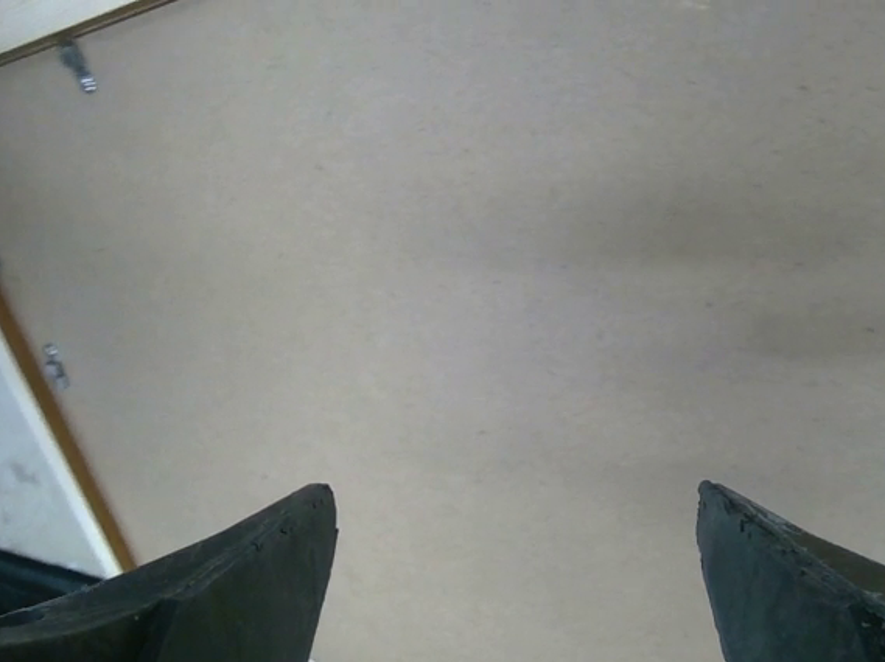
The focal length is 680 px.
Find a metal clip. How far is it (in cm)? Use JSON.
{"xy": [72, 58], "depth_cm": 24.8}
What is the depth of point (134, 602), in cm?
7.9
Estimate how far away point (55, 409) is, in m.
0.352
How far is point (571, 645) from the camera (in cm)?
27.8
